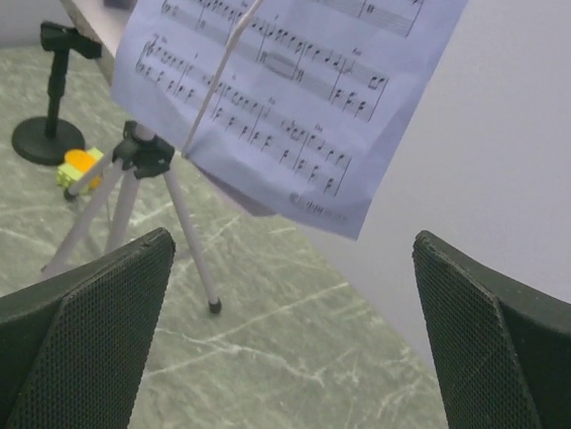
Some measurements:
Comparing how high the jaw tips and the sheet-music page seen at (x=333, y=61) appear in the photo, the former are lower.
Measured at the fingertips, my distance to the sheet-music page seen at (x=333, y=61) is 10.4 cm.
